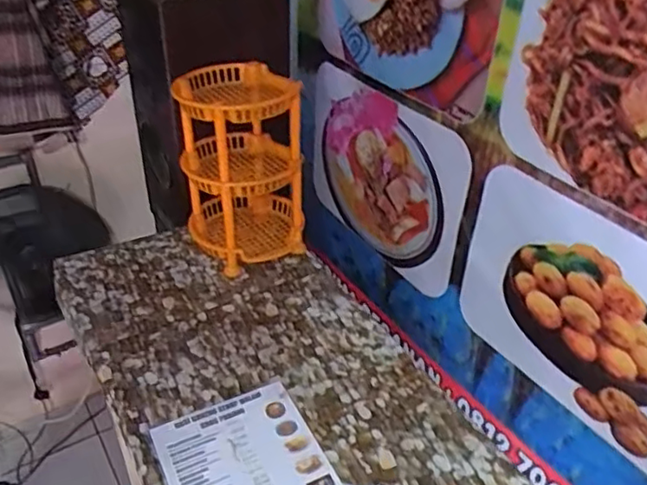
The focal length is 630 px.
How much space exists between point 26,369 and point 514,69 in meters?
1.50

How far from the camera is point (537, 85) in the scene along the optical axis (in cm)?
108.0

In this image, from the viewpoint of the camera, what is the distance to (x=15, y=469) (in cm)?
166.8

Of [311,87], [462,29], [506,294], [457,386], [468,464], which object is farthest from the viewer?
[311,87]

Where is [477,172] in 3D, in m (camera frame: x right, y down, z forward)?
(0.304, -0.138, 1.258)

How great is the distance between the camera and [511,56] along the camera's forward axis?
1.10 meters

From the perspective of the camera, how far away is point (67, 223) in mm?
1502

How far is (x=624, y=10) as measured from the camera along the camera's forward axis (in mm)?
923

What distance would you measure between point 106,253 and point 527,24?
2.841 ft

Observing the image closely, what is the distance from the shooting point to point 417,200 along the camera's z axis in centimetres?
144.9

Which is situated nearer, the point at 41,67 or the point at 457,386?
the point at 41,67

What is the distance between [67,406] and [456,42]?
1441 millimetres

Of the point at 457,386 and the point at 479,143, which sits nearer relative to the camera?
the point at 479,143

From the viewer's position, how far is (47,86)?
48.96 inches

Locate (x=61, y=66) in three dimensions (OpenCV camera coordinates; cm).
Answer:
(-60.6, -40.9, 141.5)

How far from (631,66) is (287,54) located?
844 millimetres

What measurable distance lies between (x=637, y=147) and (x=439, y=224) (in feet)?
1.65

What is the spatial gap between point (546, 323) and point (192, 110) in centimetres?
76.9

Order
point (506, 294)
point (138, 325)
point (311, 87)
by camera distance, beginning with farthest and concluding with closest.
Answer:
point (311, 87)
point (506, 294)
point (138, 325)

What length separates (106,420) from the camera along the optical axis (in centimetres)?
178.0

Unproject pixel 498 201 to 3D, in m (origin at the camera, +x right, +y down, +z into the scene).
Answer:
(0.350, -0.083, 1.282)

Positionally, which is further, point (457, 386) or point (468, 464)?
point (457, 386)

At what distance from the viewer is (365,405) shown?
3.118 feet
